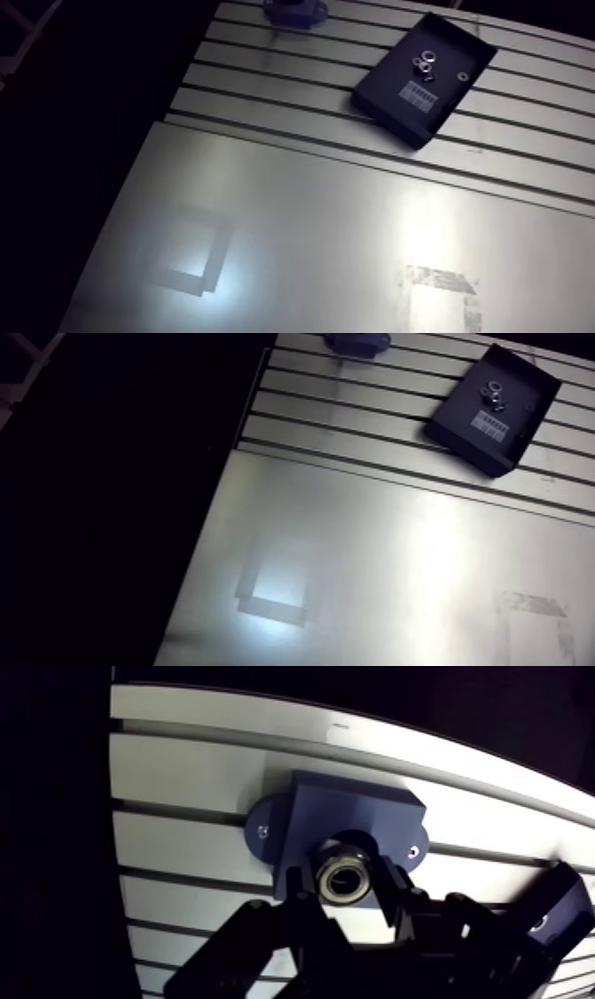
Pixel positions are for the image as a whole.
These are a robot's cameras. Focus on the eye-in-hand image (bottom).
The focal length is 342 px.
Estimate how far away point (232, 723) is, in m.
0.174
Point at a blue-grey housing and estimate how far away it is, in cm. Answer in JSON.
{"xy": [354, 811], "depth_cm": 17.7}
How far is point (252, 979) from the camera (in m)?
0.120
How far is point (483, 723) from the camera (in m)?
0.180
